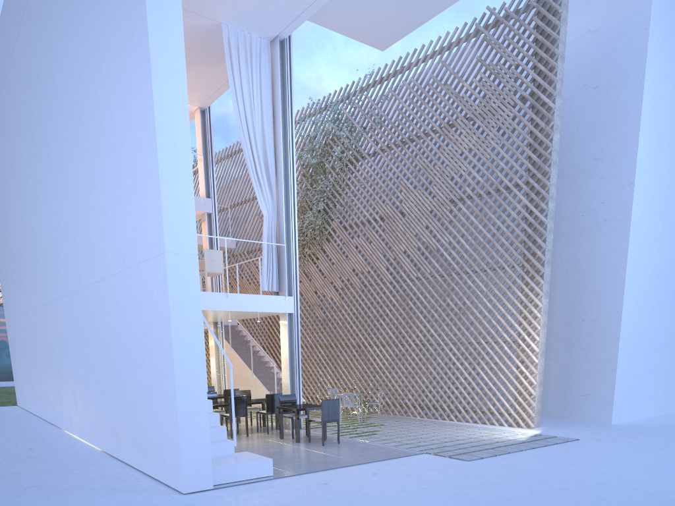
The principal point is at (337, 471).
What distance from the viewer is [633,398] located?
6.28 m

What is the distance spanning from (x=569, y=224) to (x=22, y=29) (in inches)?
228

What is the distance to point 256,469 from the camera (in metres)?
3.63

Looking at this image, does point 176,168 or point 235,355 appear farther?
point 235,355

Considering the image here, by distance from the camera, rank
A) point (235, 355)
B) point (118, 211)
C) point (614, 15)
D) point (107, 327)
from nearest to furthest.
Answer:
point (118, 211) < point (107, 327) < point (614, 15) < point (235, 355)

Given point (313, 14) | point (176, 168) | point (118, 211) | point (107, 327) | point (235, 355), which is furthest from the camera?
point (235, 355)

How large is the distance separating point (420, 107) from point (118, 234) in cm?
439

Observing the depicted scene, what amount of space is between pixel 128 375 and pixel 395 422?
10.9ft

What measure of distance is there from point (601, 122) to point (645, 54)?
0.62 metres

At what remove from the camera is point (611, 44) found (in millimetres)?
5541

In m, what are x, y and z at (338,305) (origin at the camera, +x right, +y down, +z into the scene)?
(0.01, -2.31, 7.57)

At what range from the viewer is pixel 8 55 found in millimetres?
5684

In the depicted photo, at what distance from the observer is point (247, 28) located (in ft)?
16.3

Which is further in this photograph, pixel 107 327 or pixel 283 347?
pixel 283 347

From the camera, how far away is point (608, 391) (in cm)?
605

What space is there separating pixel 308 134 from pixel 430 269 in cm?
300

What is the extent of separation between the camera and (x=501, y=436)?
17.3 feet

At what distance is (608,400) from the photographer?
19.9ft

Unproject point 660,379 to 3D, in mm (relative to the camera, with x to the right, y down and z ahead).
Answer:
(3931, -1119, 6608)

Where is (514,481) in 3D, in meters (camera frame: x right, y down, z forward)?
(1.15, 0.07, 3.53)

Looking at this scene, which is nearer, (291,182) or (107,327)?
(107,327)

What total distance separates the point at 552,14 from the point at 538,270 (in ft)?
7.39

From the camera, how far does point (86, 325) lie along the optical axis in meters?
4.66
